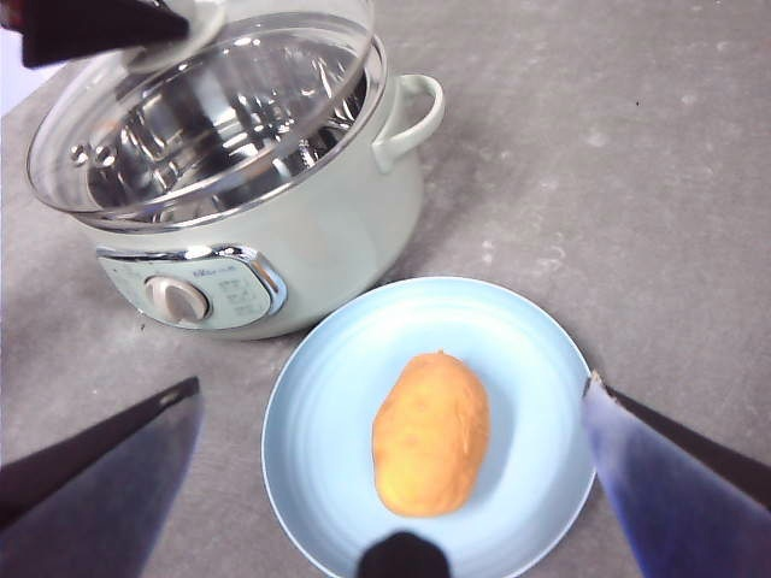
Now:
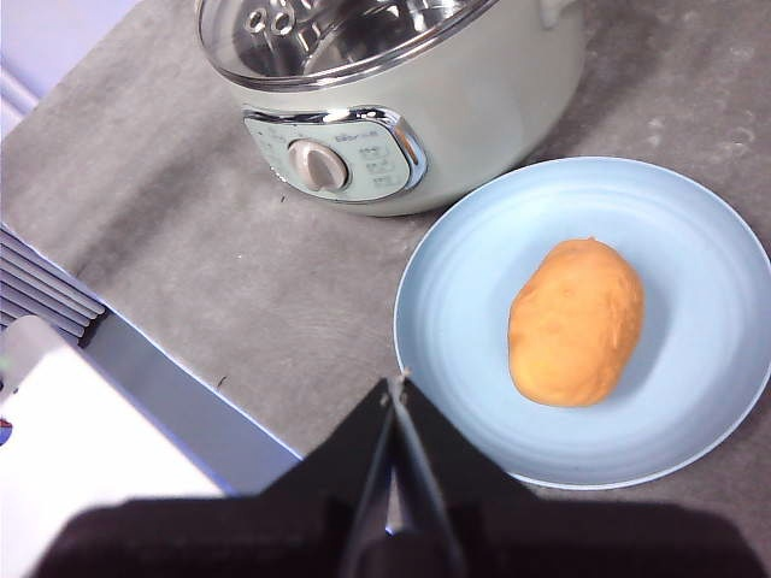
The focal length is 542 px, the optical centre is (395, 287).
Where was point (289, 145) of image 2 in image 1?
[145, 281]
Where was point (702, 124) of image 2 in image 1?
[523, 244]
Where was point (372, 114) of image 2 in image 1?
[230, 251]
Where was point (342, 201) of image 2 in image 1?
[204, 330]
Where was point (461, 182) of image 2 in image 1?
[322, 305]
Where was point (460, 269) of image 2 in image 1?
[327, 387]
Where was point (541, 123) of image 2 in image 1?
[390, 249]
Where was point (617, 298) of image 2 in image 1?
[463, 407]
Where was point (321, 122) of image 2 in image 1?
[178, 259]
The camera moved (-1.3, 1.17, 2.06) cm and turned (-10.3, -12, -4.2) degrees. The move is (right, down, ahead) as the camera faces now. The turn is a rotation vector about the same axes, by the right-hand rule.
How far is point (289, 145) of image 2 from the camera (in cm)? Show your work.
Match in image 1: (145, 281)
Lens distortion: small
With the camera's turn undone = (145, 281) rotated by (10.3, 12, 4.2) degrees = (273, 172)
Parallax in y = 172 - 145 = 27 px
Pixels from centre = 172 - 287 = -115 px
Depth = (focal length · move down - pixels from centre · move ahead) / parallax = (542 · 1.17 - (-115) · 2.06) / 27 = (634.14 - (-236.9)) / 27 = 871.04 / 27 = 32.3 cm
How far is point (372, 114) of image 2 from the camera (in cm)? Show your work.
Match in image 1: (230, 251)
Lens distortion: small
With the camera's turn undone = (230, 251) rotated by (10.3, 12, 4.2) degrees = (352, 146)
Parallax in y = 146 - 114 = 32 px
Pixels from centre = 146 - 287 = -141 px
Depth = (focal length · move down - pixels from centre · move ahead) / parallax = (542 · 1.17 - (-141) · 2.06) / 32 = (634.14 - (-290.46)) / 32 = 924.6 / 32 = 28.9 cm
